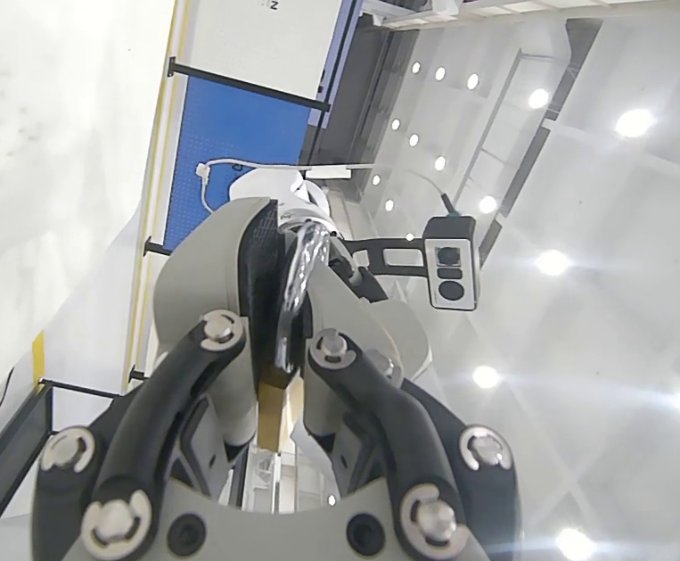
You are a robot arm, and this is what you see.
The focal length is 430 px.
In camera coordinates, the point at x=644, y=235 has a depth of 242.3 in.
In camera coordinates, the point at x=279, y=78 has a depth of 115.1 in.
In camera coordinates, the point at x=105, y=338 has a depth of 128.8 in.
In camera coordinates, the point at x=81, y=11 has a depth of 11.5 in.
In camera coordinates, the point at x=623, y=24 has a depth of 253.0 in.
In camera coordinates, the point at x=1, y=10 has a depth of 8.0 in.
